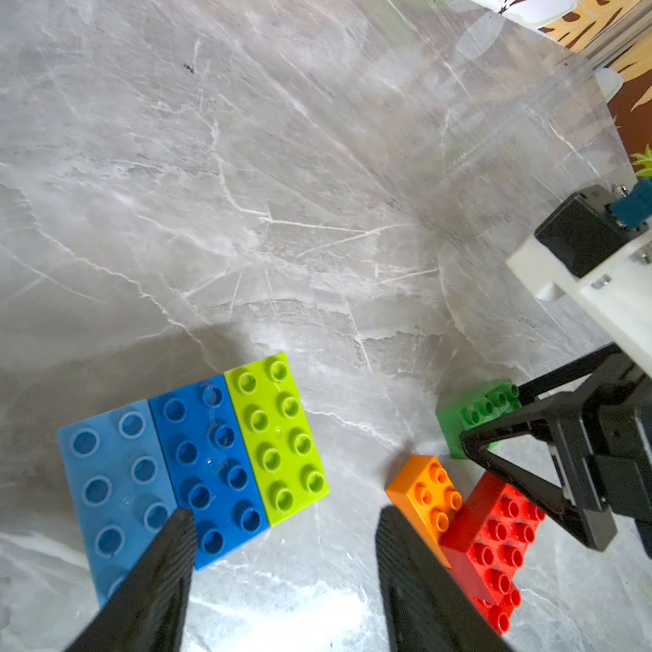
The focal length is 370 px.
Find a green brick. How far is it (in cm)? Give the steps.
Location: (264, 392)
Edges: (247, 449), (310, 428)
Size in pixels = sqrt((310 - 247)^2 + (449 - 428)^2) = 66 px
Physical size ≈ 3.0 cm
Distance = focal length * physical size / size in pixels = 370 * 3.0 / 66 = 16.8 cm
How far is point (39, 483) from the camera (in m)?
0.15
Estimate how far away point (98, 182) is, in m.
0.20
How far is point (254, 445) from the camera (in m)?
0.16
